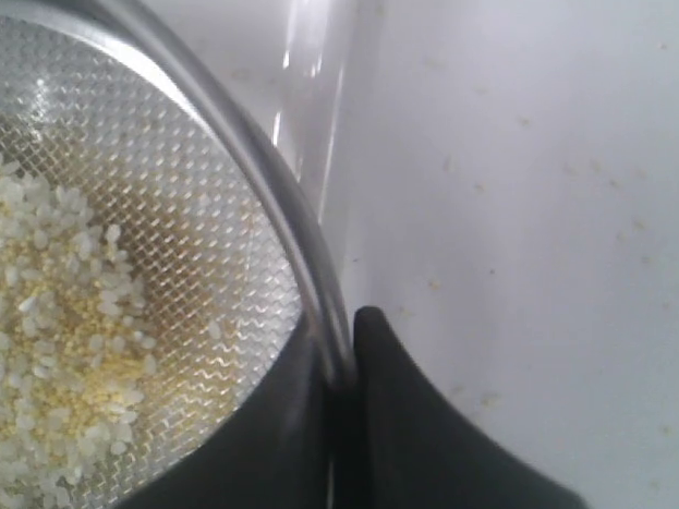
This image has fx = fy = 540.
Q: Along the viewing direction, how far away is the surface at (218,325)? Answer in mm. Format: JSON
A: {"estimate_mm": 139}
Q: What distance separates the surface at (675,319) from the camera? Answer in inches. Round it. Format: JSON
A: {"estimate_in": 6}
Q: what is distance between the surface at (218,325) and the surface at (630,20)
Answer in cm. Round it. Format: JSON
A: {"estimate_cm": 13}
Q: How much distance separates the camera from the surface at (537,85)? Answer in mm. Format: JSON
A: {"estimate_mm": 138}
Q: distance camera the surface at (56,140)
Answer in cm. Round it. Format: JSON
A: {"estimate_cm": 14}
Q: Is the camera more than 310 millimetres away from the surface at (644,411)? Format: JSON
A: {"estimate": false}
